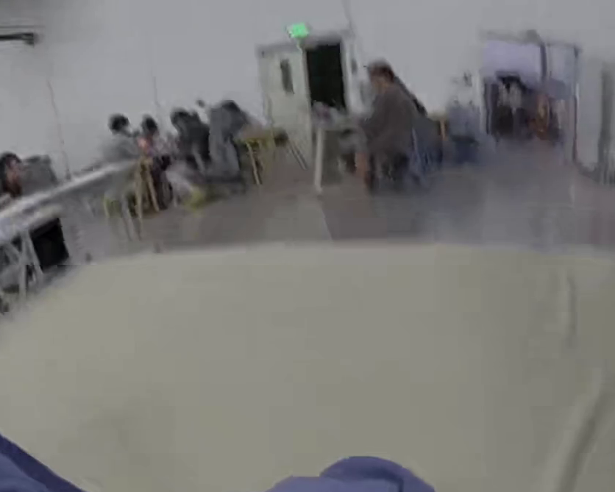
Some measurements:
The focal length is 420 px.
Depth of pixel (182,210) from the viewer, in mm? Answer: approximately 4914mm
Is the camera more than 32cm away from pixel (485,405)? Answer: yes
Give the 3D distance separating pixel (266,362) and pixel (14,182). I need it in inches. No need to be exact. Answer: approximately 114in
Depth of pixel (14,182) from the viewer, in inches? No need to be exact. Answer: approximately 103in
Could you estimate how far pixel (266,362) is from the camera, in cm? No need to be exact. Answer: approximately 71cm
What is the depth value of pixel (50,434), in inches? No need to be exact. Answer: approximately 23in
